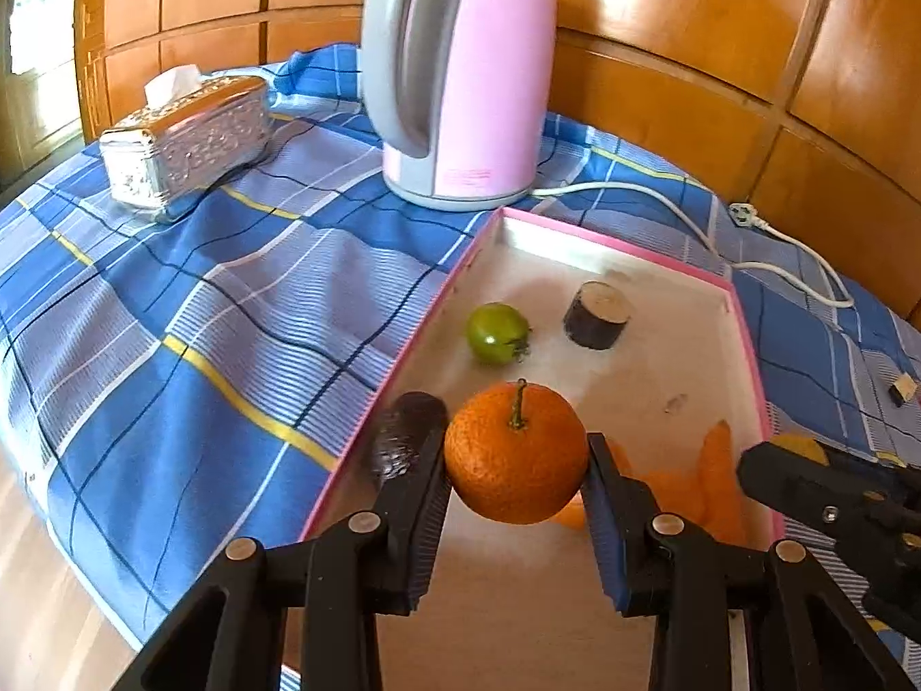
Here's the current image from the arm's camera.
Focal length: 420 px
Question: which way does the orange tangerine near x=515, y=453 move in the image to get to the silver tissue box near x=186, y=147, up or down?
Answer: up

Question: To be horizontally centred in the wrist-camera photo, does the silver tissue box near x=186, y=147 need to move right or left?
Answer: right

Question: To bring the pink-rimmed tray near x=657, y=260 to the silver tissue box near x=186, y=147, should the robot move it toward the left or the right side of the image?
Answer: left

Question: Hey, can you tell me if the dark cut cylinder near x=594, y=316 is wider than 60mm? Return a boolean.
Answer: False

Question: To reach the dark avocado near x=408, y=434, which vertical direction in the picture must the pink-rimmed tray near x=657, y=260 travel?
Answer: down

